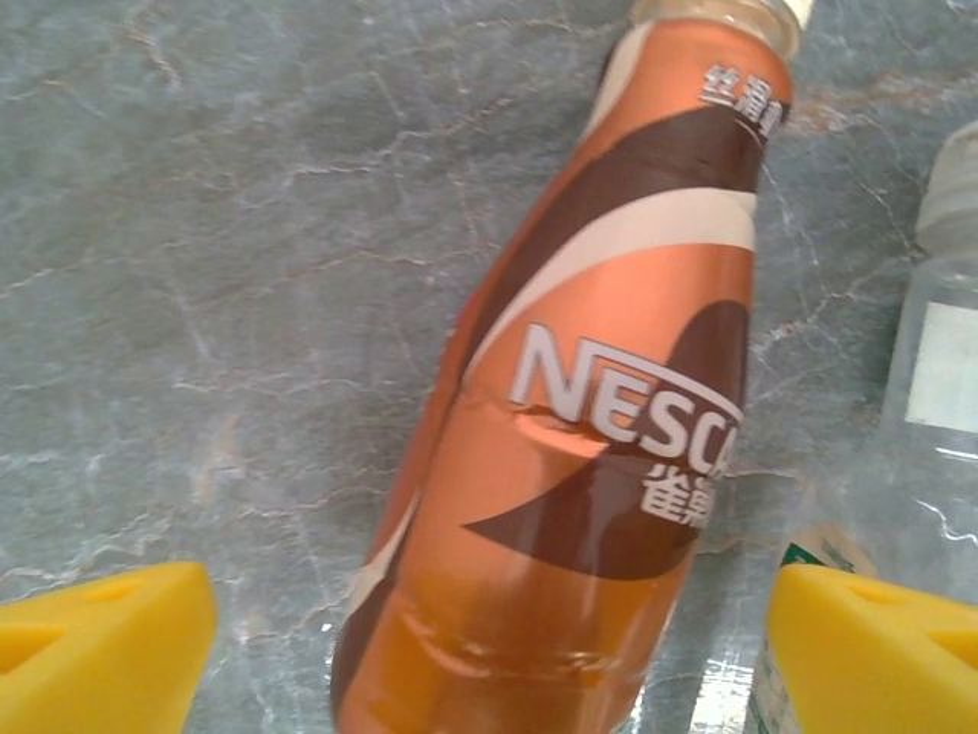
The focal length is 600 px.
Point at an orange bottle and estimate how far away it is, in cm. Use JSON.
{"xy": [531, 554], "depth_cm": 8.6}
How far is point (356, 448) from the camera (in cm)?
15.0
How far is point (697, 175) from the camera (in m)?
0.099
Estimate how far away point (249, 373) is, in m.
0.150
